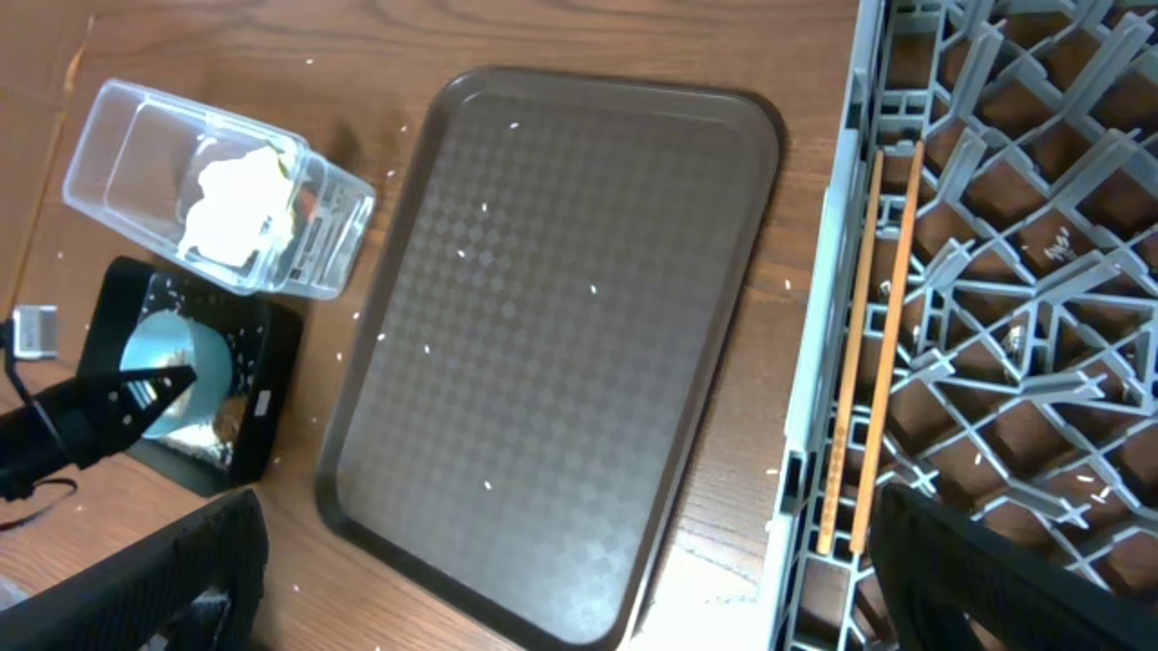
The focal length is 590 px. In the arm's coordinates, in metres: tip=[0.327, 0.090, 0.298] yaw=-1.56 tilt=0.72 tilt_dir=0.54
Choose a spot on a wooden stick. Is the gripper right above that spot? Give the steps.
Wooden stick: pixel (882, 387)
Going straight down, the gripper lands at: (772, 460)
Error right in the image: about 0.064 m
Error up in the image: about 0.042 m
Image right, in the arm's axes = (cos(yaw), sin(yaw)) = (cos(-1.56), sin(-1.56)) = (0.011, -1.000)
Image up, in the arm's axes = (-sin(yaw), cos(yaw)) = (1.000, 0.011)
Move = error right * image right + error up * image up = 0.064 * (0.011, -1.000) + 0.042 * (1.000, 0.011) = (0.043, -0.064) m
Goal = tip + move = (0.327, 0.090) + (0.043, -0.064) = (0.370, 0.026) m
Length of the move = sqrt(0.043^2 + (-0.064)^2) = 0.077 m
Lined up (within 0.02 m)? 0.077 >= 0.02, so no
